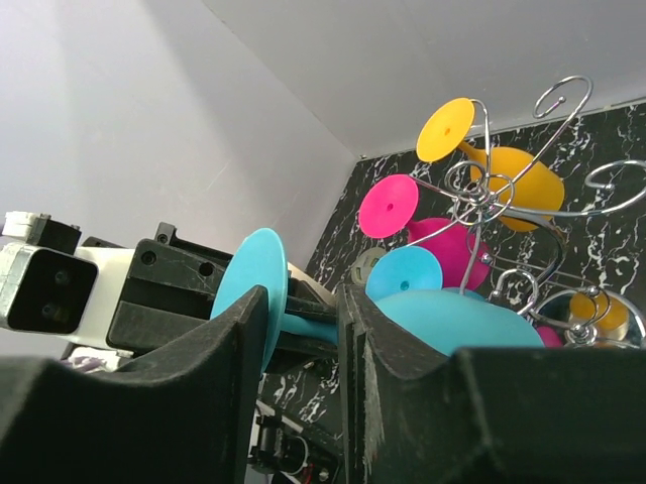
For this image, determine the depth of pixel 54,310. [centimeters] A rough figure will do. The camera is 20 cm from pixel 54,310.
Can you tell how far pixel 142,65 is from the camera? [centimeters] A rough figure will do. Around 83 cm.
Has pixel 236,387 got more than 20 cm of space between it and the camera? No
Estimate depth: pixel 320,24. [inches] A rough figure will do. Roughly 33 in.
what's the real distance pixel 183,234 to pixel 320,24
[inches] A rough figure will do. About 22 in apart.
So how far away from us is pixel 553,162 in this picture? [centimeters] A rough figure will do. About 71 cm.
